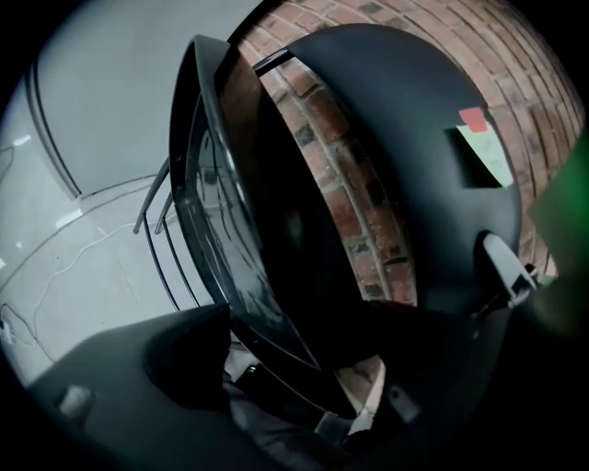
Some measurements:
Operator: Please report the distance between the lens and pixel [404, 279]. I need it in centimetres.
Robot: 23.6 centimetres
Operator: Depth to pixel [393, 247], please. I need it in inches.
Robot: 9.1 inches
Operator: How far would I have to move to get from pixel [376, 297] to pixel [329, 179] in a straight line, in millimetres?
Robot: 284 millimetres
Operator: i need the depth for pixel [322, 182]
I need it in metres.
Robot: 0.262 metres
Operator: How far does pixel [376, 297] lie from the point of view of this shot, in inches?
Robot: 11.2 inches
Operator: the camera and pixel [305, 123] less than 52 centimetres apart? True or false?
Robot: True
